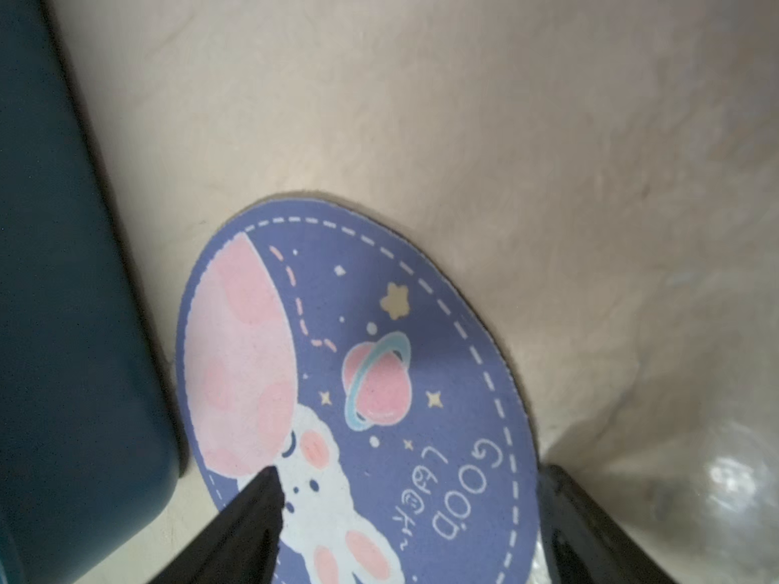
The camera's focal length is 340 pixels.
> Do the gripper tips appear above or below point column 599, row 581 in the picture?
above
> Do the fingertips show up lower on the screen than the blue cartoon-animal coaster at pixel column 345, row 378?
yes
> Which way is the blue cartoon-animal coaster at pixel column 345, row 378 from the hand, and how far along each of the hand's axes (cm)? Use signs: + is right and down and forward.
(-2.2, -1.7, 2.5)
